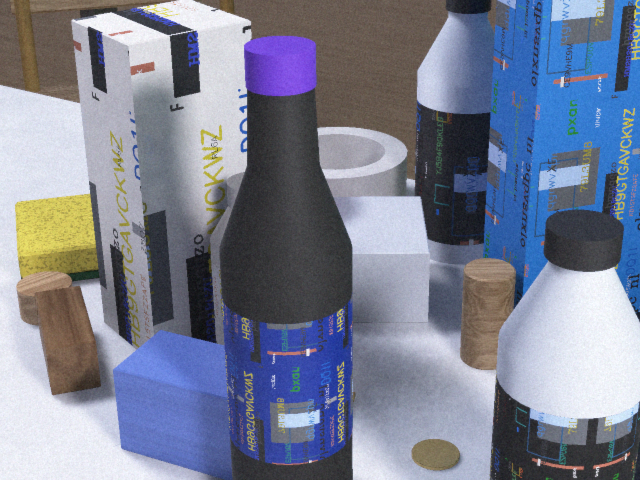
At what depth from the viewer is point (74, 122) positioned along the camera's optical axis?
3.553 ft

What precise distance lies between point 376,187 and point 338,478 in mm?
329

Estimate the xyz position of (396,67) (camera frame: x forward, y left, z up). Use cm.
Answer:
(381.2, -25.6, 57.8)

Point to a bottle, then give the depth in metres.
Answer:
(455,132), 0.759 metres

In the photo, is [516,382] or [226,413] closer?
[516,382]

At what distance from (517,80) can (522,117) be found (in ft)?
0.068

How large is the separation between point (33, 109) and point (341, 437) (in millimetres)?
689

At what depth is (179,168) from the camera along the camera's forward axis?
0.644m

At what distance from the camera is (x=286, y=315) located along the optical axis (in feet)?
1.621

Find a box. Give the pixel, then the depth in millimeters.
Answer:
[176,403], 576 millimeters

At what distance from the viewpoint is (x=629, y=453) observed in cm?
46.7

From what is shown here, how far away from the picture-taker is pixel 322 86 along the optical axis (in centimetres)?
363.7

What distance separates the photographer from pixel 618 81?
0.626 m

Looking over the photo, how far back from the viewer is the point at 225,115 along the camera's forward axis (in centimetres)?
65.1

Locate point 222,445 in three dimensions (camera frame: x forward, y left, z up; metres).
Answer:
(0.573, 0.049, -0.104)

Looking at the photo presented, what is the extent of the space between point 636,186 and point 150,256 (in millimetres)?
284

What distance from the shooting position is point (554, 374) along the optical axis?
444 millimetres

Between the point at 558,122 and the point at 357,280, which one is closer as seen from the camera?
the point at 558,122
